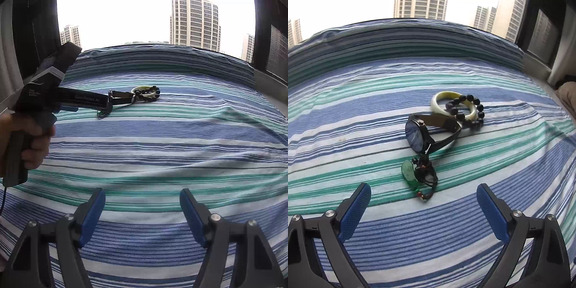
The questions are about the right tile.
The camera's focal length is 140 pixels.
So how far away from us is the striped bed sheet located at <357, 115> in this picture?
About 18.8 cm.
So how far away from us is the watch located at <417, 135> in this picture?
About 14.5 cm.
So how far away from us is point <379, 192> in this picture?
About 12.8 cm.
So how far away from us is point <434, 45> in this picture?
About 37.5 cm.
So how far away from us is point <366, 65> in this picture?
About 30.4 cm.
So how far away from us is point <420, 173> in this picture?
About 14.1 cm.
